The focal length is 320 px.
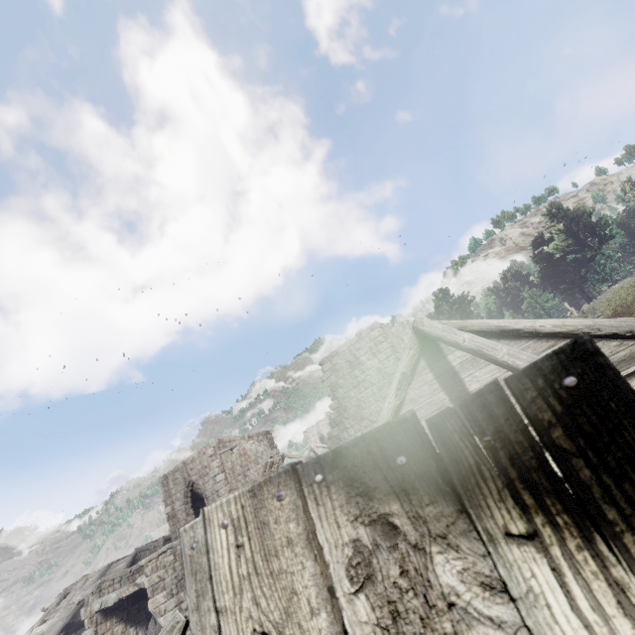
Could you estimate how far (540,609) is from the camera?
387mm

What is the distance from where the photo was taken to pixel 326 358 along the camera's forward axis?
18531mm

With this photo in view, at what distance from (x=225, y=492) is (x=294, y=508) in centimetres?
2221

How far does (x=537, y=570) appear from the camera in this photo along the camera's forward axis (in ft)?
1.31

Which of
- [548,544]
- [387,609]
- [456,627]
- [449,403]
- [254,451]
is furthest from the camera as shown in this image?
[254,451]

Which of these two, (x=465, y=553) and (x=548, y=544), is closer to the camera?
(x=548, y=544)

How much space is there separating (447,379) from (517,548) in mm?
8709

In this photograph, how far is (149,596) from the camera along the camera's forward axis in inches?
575

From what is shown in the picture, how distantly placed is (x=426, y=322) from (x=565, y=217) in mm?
44168

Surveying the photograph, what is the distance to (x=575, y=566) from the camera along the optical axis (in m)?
0.39

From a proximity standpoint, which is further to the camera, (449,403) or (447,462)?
(449,403)

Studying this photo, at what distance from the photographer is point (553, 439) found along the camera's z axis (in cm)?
44

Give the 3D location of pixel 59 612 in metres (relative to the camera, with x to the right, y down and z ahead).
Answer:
(-18.29, 20.89, 22.47)

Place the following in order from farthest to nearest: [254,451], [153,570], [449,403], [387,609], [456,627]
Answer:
1. [254,451]
2. [153,570]
3. [449,403]
4. [387,609]
5. [456,627]

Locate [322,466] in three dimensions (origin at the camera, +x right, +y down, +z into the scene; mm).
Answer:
(10, 276, 587)

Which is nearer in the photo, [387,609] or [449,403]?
[387,609]

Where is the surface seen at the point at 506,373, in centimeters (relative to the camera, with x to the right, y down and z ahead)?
(461, 137, 775)

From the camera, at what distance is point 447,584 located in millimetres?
453

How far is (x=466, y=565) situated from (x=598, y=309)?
92.6 feet

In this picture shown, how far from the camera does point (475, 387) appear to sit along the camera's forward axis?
8039 mm

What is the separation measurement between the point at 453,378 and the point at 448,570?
341 inches

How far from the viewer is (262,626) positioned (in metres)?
0.55

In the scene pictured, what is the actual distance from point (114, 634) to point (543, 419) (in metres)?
23.2
